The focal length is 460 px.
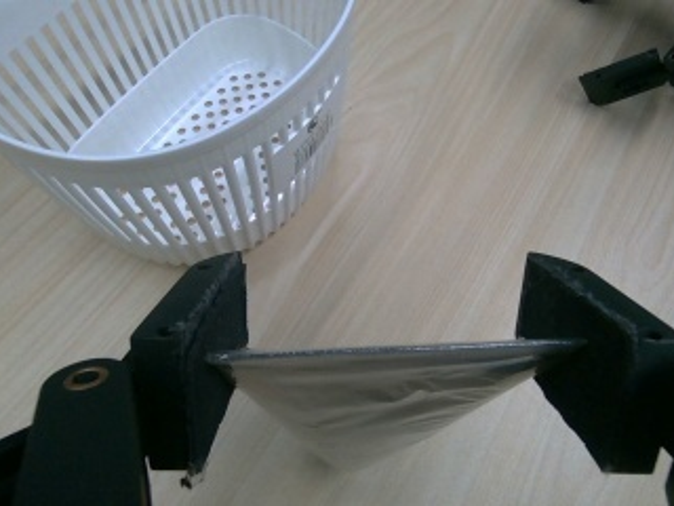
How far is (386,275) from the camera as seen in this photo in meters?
0.233

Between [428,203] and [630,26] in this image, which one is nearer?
[428,203]

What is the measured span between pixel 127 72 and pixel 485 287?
21.2 cm

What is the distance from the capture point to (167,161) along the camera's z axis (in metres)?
0.141

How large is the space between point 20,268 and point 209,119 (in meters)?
0.126

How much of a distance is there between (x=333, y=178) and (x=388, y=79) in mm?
82

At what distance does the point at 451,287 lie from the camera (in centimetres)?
23.1

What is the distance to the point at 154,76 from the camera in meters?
0.242

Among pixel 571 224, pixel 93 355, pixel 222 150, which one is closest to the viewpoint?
pixel 222 150

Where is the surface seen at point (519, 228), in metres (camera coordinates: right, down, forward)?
(0.099, -0.013, 0.246)

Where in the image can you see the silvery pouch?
(375, 393)

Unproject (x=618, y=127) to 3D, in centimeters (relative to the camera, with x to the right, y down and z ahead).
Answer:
(17.4, -7.7, 27.7)

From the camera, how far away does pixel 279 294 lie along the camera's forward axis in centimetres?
22.6

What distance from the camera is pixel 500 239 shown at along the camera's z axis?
24.3 centimetres

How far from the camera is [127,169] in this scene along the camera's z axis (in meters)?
0.141

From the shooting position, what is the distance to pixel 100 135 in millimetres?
229

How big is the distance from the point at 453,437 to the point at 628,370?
5.87 inches

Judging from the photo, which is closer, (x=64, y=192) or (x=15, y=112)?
(x=64, y=192)
